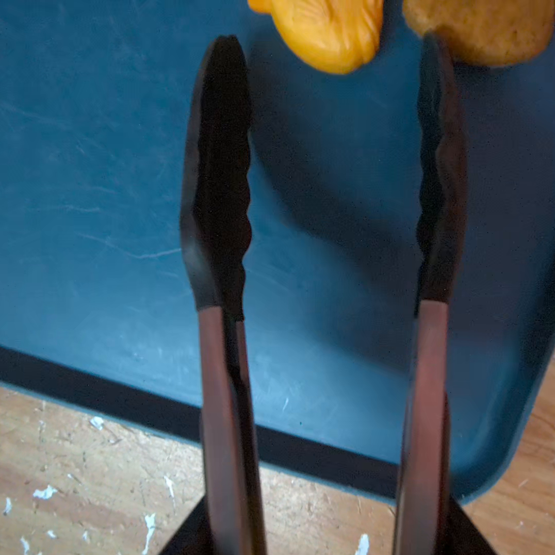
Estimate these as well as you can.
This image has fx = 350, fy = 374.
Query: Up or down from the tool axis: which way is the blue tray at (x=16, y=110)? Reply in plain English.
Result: Move up.
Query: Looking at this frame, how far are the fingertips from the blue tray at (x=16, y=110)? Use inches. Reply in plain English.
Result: The fingertips are 7.2 inches from the blue tray.
